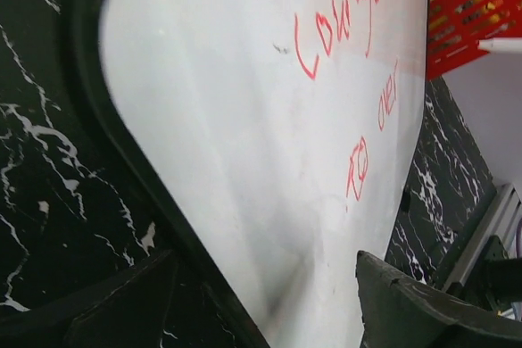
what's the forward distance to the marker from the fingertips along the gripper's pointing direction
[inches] 6.4 in
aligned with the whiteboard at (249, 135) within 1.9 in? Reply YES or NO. NO
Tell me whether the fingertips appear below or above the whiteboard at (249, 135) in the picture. below
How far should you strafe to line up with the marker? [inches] right 6.6 in
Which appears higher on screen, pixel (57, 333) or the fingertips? the fingertips
